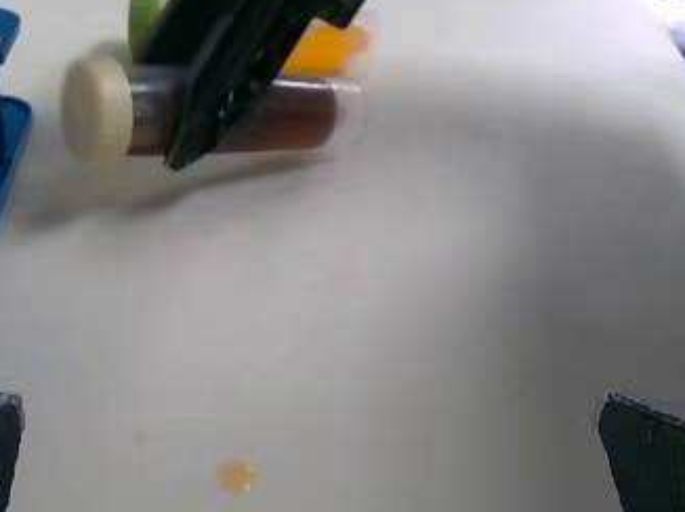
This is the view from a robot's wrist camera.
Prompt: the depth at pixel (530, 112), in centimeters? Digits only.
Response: 41.2

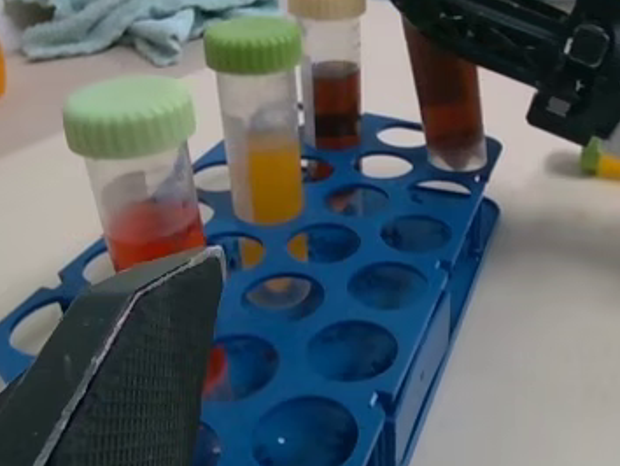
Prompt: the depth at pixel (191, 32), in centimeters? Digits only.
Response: 65.9

